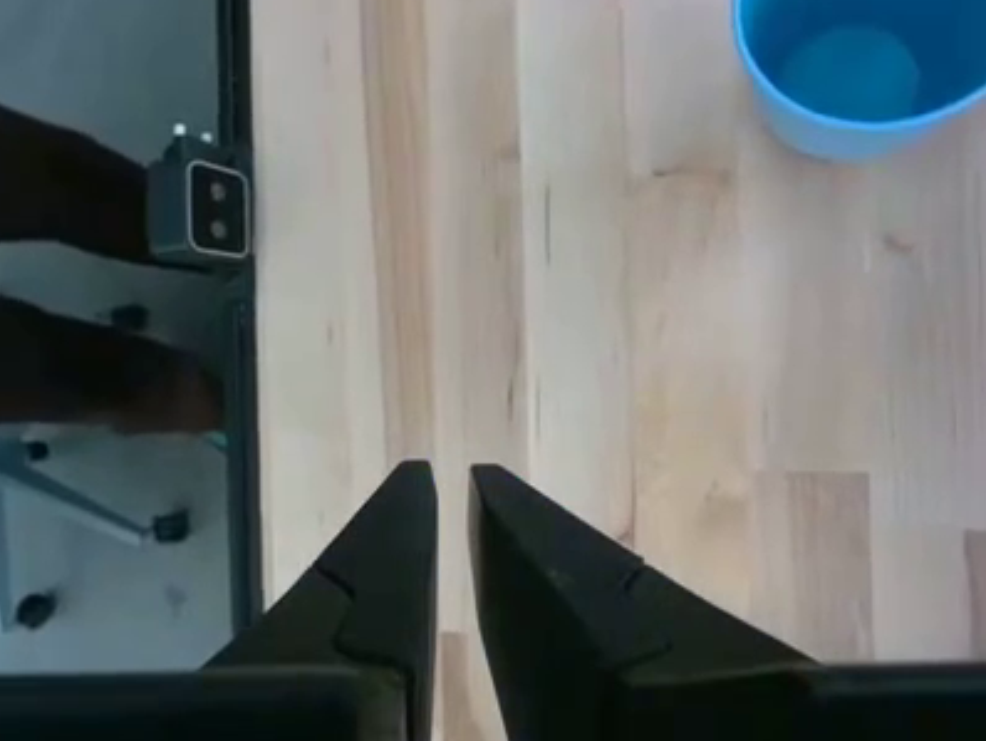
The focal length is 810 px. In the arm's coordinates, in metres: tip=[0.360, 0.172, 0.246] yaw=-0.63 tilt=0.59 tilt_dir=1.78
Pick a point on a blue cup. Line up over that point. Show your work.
Blue cup: at (895, 6)
Spot straight below the gripper: (686, 418)
Gap right in the image ≈ 0.075 m
Gap up in the image ≈ 0.152 m
Image right, in the arm's axes = (cos(yaw), sin(yaw)) = (cos(-0.63), sin(-0.63)) = (0.808, -0.589)
Image up, in the arm's axes = (-sin(yaw), cos(yaw)) = (0.589, 0.808)
Move = gap right × image right + gap up × image up = 0.075 × (0.808, -0.589) + 0.152 × (0.589, 0.808) = (0.150, 0.079) m
Goal = tip + move = (0.360, 0.172) + (0.150, 0.079) = (0.510, 0.251) m
Length of the move = √(0.150² + 0.079²) = 0.170 m
Lined up before moving (within 0.02 m)? 0.170 ≥ 0.02, so no
